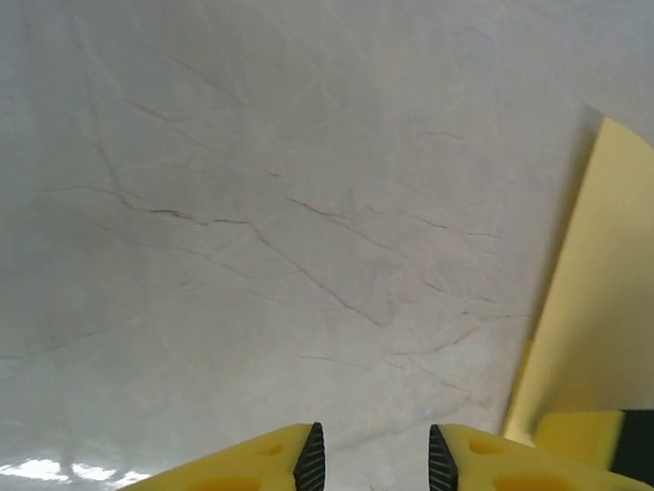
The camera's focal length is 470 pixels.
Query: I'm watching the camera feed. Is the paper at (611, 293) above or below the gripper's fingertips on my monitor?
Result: Above.
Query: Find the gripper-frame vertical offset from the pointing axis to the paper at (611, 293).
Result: Down 3.6 centimetres.
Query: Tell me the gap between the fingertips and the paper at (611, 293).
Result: 17.7 centimetres.
